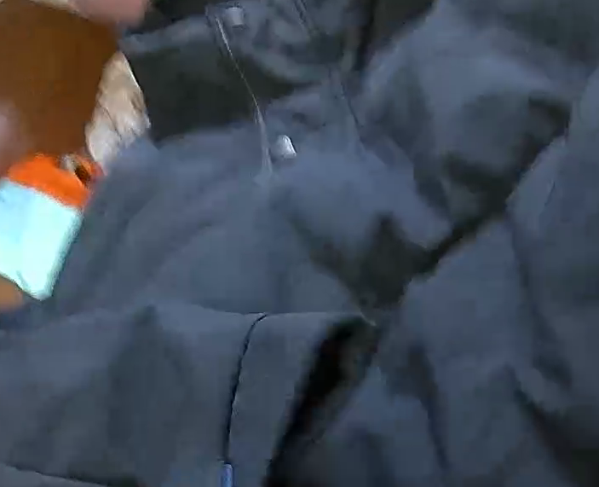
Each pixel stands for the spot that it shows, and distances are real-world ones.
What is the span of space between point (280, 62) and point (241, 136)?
0.04 meters

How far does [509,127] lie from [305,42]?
0.16 meters

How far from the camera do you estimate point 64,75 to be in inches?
49.54

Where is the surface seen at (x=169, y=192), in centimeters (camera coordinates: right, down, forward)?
(-6.3, -2.7, 25.7)

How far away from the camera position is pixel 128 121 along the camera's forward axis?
1134 millimetres

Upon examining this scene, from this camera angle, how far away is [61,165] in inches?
40.15

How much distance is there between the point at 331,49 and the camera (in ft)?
0.83

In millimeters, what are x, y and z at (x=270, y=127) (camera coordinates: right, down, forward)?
(-13, -57, 254)

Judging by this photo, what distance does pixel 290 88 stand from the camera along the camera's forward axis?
26.1cm

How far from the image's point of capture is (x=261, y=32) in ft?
0.89

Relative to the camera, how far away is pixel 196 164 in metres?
0.26

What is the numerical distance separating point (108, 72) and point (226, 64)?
112.9 cm

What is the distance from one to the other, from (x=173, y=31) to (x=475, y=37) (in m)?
0.21

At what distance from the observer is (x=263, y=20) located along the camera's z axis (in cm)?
27.3

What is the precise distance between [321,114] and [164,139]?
112 millimetres

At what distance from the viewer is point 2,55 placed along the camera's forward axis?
1.18 meters

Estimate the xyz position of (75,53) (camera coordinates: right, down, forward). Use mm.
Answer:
(-589, -549, 1296)
